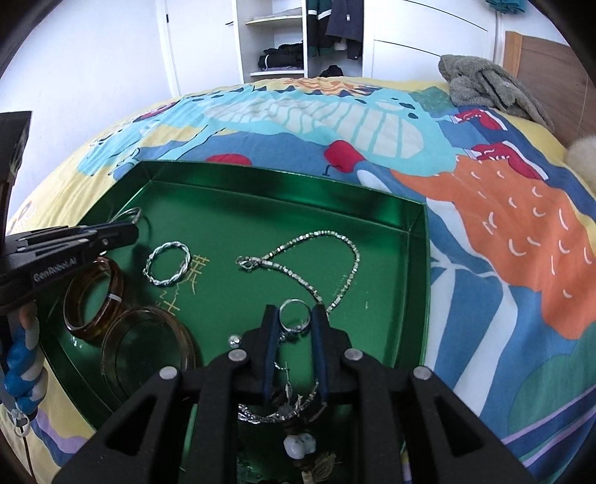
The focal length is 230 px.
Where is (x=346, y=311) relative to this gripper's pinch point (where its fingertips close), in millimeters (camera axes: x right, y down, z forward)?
(30, 0, 2)

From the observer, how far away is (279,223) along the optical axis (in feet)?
0.577

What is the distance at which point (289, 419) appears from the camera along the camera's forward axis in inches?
3.50

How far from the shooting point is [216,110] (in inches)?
15.92

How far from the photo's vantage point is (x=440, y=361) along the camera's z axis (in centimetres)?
9.2

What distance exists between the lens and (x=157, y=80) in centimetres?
144.2

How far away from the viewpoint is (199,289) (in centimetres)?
14.3

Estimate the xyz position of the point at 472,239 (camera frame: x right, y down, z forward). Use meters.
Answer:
(0.141, -0.009, 0.141)

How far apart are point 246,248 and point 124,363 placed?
0.404 feet

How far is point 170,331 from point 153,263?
0.064 meters

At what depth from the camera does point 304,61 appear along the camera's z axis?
3.207 feet

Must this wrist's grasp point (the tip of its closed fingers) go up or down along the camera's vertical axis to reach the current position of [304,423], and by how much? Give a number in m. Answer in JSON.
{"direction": "down", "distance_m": 0.049}

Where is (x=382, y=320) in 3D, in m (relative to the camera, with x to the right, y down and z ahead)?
(0.052, 0.042, 0.126)

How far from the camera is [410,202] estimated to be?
14.5cm

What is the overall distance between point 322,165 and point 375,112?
0.245 metres

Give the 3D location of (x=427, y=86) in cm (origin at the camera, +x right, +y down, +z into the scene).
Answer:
(45.7, -56.8, 53.6)

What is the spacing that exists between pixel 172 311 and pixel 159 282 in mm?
27

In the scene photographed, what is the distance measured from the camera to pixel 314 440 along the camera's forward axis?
8.1 centimetres

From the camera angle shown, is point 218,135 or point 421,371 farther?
point 218,135

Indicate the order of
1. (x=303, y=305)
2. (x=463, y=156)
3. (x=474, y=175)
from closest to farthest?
(x=303, y=305)
(x=474, y=175)
(x=463, y=156)

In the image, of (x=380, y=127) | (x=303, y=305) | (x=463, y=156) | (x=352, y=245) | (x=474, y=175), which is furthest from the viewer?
(x=380, y=127)

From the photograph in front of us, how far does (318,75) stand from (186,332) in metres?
1.546

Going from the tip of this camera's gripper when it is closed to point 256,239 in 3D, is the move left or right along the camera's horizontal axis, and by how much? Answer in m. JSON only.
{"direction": "left", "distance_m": 0.030}

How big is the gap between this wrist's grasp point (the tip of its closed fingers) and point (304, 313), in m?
0.005

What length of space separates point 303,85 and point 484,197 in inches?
23.27

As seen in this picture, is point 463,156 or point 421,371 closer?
point 421,371
